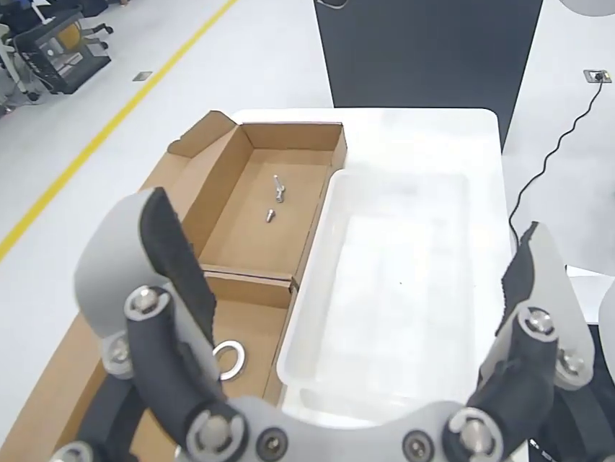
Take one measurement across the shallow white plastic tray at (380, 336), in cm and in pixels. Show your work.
True size ~ 23.5 cm
Edges: (298, 294), (471, 299)
Size in the image = sqrt((471 - 298)**2 + (299 - 294)**2) = 173 px
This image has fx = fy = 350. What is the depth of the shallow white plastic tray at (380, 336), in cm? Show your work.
Depth = focal length * true size / size in the image = 350 * 23.5 / 173 = 47.5 cm
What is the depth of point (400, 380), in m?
0.417
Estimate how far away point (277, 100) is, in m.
2.140
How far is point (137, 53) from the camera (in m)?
2.857
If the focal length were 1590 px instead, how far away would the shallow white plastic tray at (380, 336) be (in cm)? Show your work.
Depth = focal length * true size / size in the image = 1590 * 23.5 / 173 = 216.0 cm
